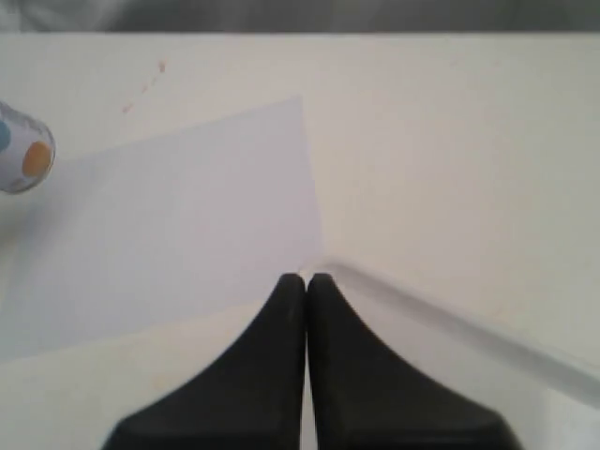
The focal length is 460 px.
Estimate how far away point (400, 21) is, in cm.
58.5
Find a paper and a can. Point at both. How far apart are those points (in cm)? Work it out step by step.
Paper: at (167, 229), depth ~ 41.0 cm
Can: at (28, 149), depth ~ 34.4 cm
Difference in the image plane ~ 10.4 cm
Depth difference = 41.0 - 34.4 = 6.6 cm
Distance = sqrt(difference in the image plane**2 + depth difference**2) = sqrt(10.4**2 + 6.6**2) = 12.3 cm
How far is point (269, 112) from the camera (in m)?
0.458
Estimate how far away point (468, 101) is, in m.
0.411
